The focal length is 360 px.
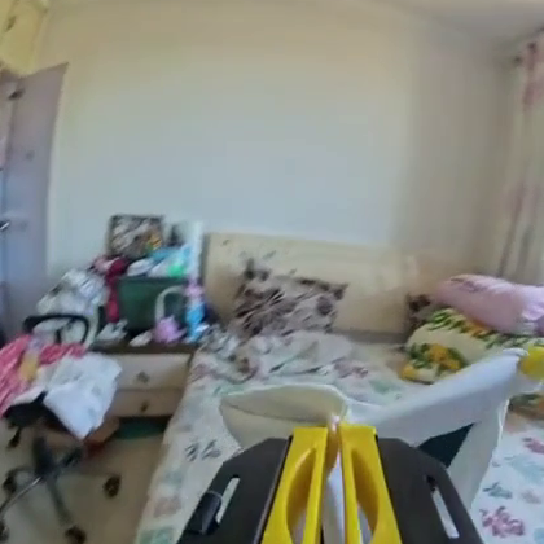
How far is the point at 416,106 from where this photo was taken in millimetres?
2909

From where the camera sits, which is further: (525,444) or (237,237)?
(237,237)

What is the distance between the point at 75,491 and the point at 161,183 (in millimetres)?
2267

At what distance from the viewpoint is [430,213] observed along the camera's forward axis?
2.98 metres

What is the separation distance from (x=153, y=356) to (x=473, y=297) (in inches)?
81.50

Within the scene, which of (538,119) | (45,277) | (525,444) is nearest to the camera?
(525,444)

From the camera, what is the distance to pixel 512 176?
2.70 metres

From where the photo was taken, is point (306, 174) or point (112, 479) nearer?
point (112, 479)

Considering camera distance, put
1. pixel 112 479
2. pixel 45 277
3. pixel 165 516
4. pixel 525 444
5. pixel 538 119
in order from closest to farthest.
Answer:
pixel 165 516 < pixel 525 444 < pixel 112 479 < pixel 538 119 < pixel 45 277

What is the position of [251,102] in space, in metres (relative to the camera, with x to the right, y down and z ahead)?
(-0.191, -1.371, 2.919)

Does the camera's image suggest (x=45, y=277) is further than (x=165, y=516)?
Yes

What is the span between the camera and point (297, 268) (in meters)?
2.85

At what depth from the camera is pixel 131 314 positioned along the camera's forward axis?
8.158 feet

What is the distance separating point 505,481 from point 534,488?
11.3 cm

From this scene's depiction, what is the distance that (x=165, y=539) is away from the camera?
0.71m

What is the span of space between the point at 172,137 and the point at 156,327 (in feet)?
4.99

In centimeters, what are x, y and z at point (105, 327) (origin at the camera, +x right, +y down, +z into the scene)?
(-117.8, 31.1, 247.8)

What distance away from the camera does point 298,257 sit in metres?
2.87

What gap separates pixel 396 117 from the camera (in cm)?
292.1

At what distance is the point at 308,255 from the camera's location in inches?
113.23

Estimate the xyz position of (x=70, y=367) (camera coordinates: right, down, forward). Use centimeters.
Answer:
(-97.5, 37.3, 159.6)

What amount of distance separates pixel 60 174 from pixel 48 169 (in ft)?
0.42

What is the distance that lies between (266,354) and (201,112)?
2.02 m
